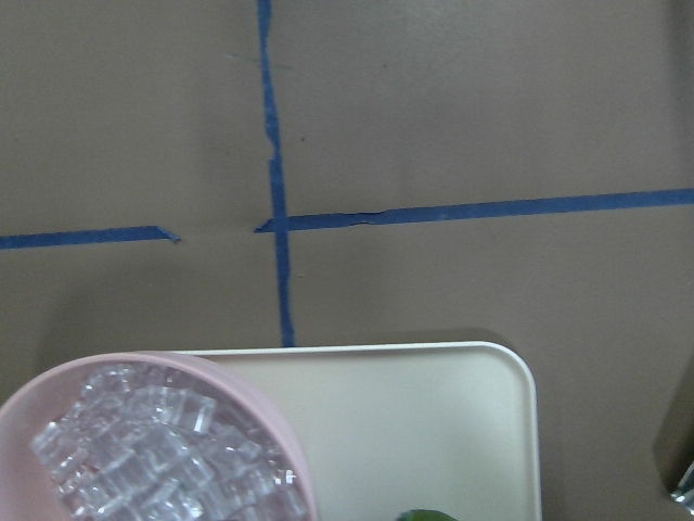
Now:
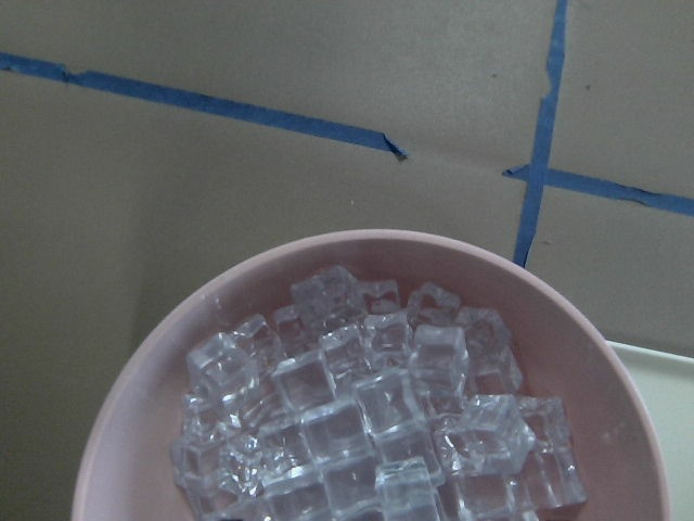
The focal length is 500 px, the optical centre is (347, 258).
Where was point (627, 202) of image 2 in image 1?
[355, 226]
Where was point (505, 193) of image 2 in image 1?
[260, 246]
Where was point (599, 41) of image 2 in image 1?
[302, 94]
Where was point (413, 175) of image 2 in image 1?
[189, 252]
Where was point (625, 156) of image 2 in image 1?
[346, 188]
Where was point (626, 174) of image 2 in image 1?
[350, 202]
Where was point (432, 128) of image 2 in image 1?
[193, 212]
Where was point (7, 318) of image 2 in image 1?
out of view
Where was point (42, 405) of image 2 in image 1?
out of view
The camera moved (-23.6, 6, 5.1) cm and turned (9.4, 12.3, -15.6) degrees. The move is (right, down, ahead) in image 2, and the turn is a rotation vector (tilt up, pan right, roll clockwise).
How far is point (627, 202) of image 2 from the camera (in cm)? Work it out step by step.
Match in image 1: (355, 226)
Lens distortion: small
With the camera's turn undone = (355, 226) rotated by (-9.4, -12.3, 15.6) degrees = (245, 296)
Shift in x = 245 - 627 = -382 px
Pixels from centre = 245 - 347 = -102 px
Depth = (focal length * move right - pixels from centre * move ahead) / shift = (500 * (-23.6) - (-102) * 5.1) / (-382) = (-11800 - (-520.2)) / (-382) = -11279.8 / (-382) = 29.5 cm
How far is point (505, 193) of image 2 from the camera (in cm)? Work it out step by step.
Match in image 1: (260, 246)
Lens distortion: small
With the camera's turn undone = (260, 246) rotated by (-9.4, -12.3, 15.6) degrees = (139, 290)
Shift in x = 139 - 505 = -366 px
Pixels from centre = 139 - 347 = -208 px
Depth = (focal length * move right - pixels from centre * move ahead) / shift = (500 * (-23.6) - (-208) * 5.1) / (-366) = (-11800 - (-1060.8)) / (-366) = -10739.2 / (-366) = 29.3 cm
